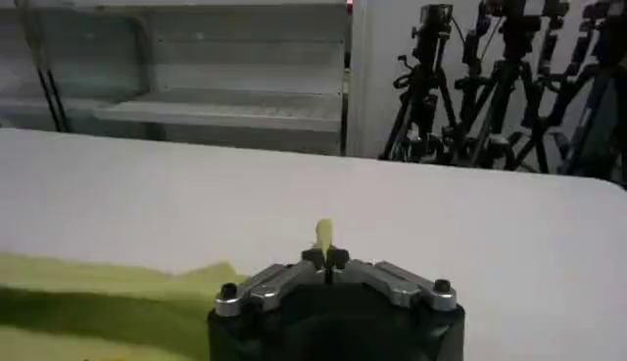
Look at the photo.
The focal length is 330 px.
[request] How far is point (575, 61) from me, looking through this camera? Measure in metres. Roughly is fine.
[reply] The camera is 1.09 m from point (575, 61).
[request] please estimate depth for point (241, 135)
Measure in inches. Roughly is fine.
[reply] 57 in or so.
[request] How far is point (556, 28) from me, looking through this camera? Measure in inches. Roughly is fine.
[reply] Maybe 40 in.
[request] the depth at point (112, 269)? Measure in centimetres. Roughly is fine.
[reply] About 29 cm from the camera.
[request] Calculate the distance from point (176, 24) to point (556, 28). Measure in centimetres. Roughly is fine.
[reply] They're about 138 cm apart.
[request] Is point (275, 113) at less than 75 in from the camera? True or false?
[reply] True.
